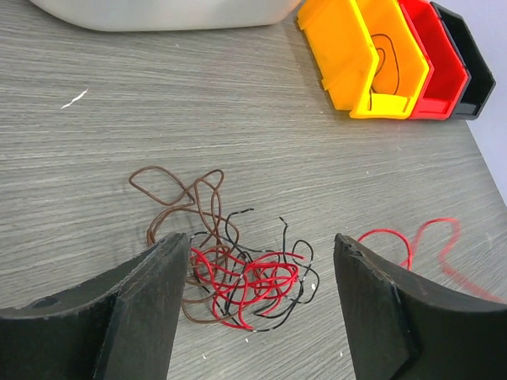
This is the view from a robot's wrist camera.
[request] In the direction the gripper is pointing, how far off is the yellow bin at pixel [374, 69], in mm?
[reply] 248
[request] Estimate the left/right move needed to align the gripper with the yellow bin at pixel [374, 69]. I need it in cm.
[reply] right 12
